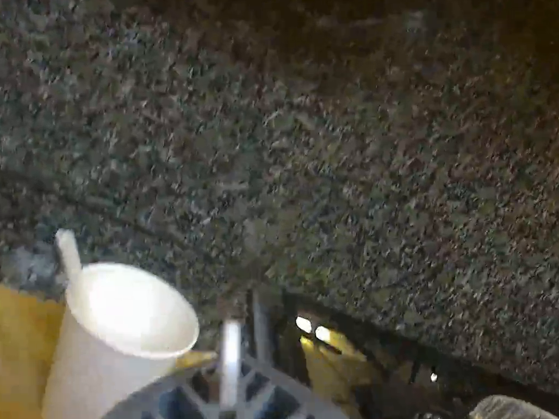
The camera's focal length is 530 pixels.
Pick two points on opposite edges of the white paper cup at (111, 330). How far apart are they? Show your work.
Physical size ≈ 10.3 cm
Opposite edges: (46, 385), (168, 284)
Apparent size = √((168 − 46)² + (385 − 284)²) = 158 px
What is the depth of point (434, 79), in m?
0.609
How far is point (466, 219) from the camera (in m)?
0.691
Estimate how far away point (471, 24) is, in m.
0.584
